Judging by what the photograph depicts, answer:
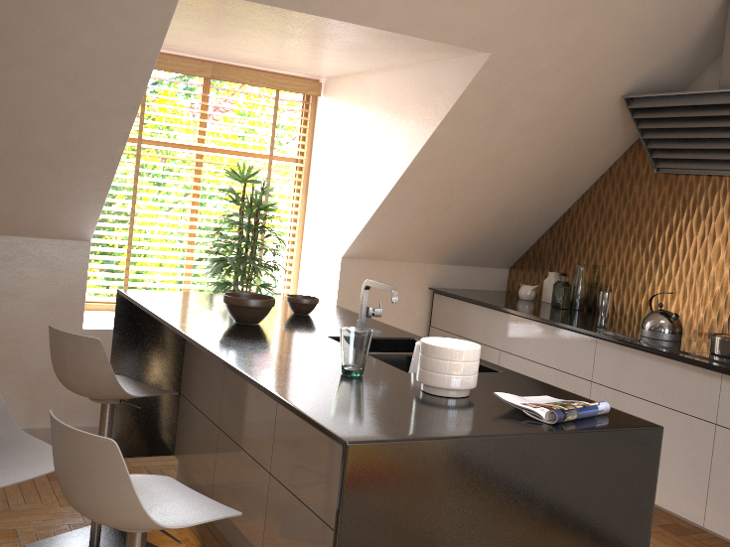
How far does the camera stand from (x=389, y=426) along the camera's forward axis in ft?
7.14

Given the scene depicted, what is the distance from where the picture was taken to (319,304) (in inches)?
171

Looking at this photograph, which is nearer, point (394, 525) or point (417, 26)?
point (394, 525)

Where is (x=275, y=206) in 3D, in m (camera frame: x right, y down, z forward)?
(-0.54, -0.40, 5.31)

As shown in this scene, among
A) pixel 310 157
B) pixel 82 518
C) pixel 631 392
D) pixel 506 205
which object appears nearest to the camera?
pixel 82 518

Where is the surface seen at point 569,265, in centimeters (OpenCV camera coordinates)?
(126, -5, 536)

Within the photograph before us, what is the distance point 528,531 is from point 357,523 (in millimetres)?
509

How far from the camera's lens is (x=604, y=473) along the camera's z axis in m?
2.38

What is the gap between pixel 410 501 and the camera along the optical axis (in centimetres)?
210

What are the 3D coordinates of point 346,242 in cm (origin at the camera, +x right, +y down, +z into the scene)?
(-11, -19, 527)

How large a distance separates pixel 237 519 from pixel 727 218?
8.99 ft

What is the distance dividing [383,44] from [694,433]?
2.23 meters

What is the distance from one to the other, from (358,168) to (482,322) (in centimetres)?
116

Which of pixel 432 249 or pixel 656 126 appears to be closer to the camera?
pixel 656 126

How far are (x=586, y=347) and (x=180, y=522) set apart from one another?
8.67ft

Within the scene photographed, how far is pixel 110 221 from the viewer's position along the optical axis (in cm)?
534

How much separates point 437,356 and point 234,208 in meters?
3.38

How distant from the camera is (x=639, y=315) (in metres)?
4.83

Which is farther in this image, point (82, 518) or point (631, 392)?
point (631, 392)

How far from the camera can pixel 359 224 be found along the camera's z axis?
5.14 m

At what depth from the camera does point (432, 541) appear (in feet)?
7.04

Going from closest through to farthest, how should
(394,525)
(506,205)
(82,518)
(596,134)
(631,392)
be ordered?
(394,525), (82,518), (631,392), (596,134), (506,205)

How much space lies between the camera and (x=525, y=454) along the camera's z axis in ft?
7.37
